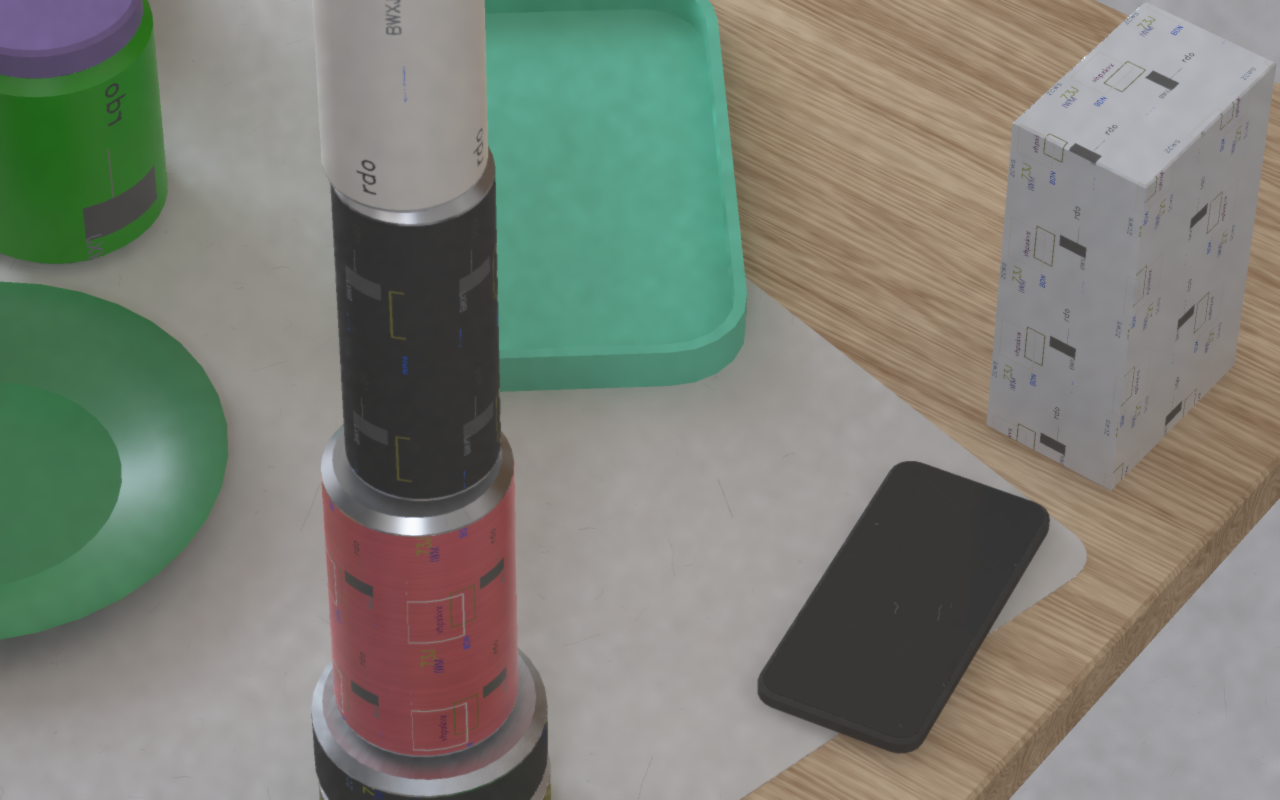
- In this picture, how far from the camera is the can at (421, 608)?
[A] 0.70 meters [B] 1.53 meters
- B
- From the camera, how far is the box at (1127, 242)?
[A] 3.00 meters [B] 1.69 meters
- B
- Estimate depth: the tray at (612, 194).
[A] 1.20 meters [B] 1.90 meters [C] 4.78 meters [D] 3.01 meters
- B
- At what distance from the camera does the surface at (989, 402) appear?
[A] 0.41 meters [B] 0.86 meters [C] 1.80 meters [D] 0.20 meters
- C
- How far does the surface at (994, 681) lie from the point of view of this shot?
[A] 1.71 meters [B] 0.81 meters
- A
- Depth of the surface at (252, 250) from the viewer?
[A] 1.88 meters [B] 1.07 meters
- A
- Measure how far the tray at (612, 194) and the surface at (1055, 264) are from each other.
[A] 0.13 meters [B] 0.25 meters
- B
